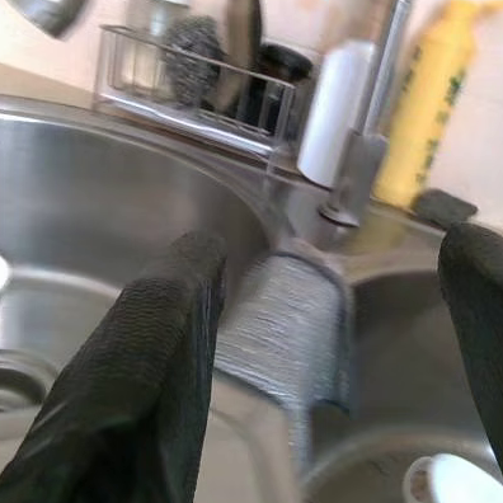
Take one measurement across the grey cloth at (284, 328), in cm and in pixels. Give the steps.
Actual size ≈ 9.6 cm
Endpoints: (243, 278), (347, 405)
Size in the image = sqrt((347 - 243)^2 + (405 - 278)^2) = 164 px
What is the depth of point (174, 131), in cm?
49.2
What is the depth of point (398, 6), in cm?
36.2
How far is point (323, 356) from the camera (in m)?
0.28
